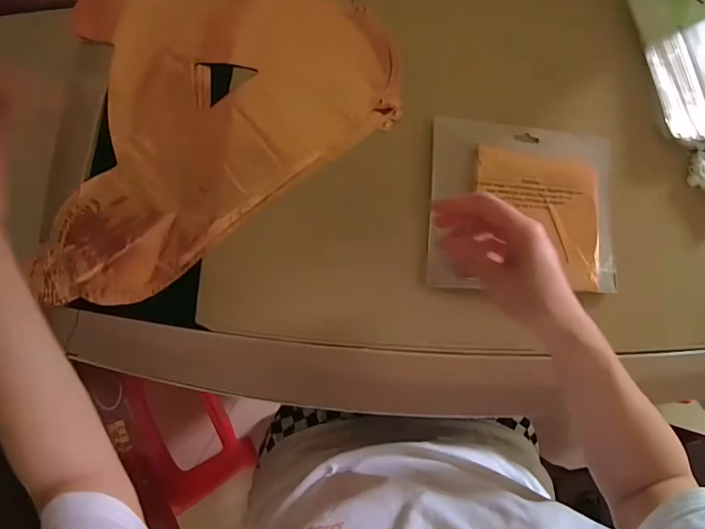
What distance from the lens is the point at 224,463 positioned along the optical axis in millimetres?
957

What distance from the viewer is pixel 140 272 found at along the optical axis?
17.22 inches

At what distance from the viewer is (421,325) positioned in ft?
1.508

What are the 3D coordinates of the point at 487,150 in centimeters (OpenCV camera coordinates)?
(13.1, -10.9, 46.3)

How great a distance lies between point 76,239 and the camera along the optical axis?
0.440 meters

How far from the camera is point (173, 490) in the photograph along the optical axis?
0.729 meters

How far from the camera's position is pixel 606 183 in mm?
466

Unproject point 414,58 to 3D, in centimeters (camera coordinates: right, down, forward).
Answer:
(6.2, -20.4, 46.7)

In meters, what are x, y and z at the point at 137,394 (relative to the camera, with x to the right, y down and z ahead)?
(-0.337, 0.213, 0.723)

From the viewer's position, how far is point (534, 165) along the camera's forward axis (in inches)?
18.19

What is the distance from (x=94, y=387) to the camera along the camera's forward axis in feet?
2.021

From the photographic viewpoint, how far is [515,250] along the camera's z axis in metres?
0.345
